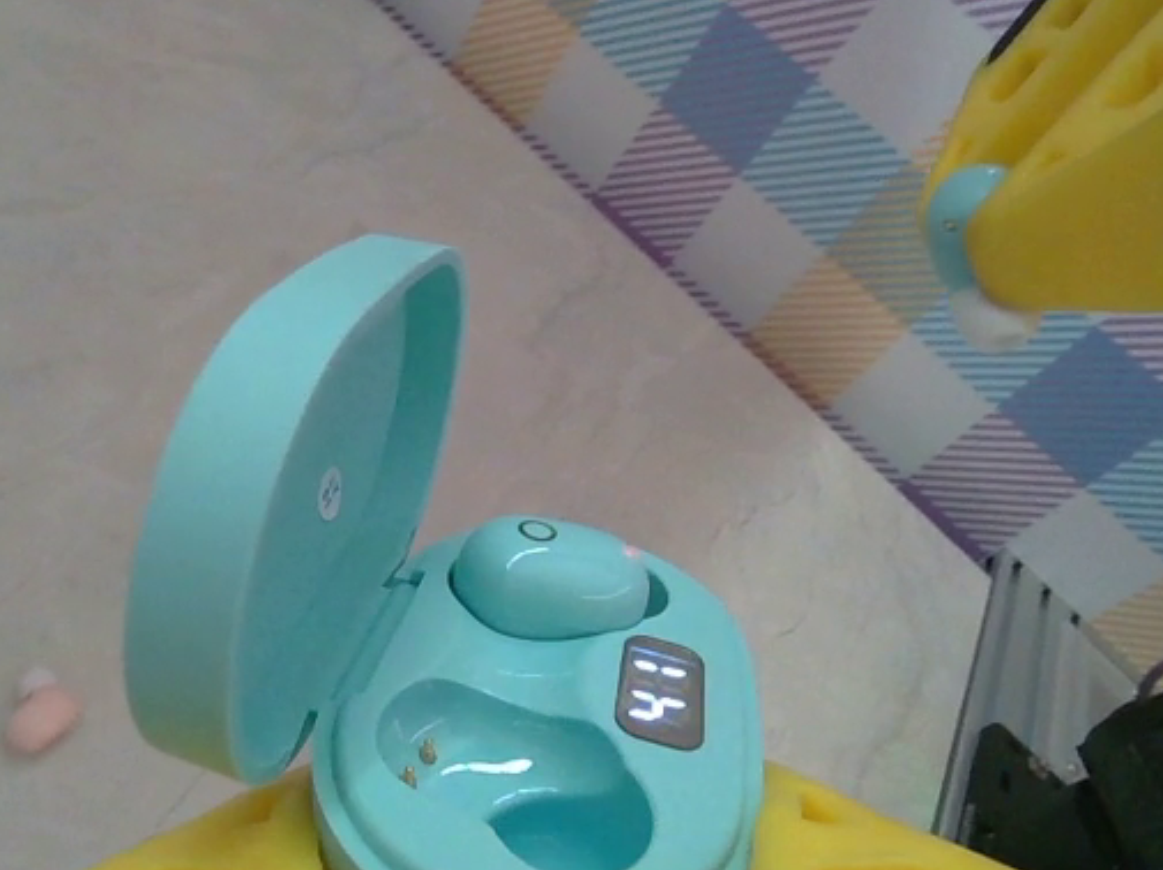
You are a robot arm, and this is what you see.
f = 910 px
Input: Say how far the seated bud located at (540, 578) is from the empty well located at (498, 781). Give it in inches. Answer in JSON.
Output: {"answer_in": 0.9}
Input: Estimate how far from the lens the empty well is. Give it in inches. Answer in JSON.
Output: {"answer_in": 3.1}
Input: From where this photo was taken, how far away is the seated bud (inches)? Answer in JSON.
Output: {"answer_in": 3.7}
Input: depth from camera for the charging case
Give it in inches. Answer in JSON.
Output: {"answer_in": 3.1}
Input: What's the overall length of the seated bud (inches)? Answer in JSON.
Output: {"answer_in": 0.8}
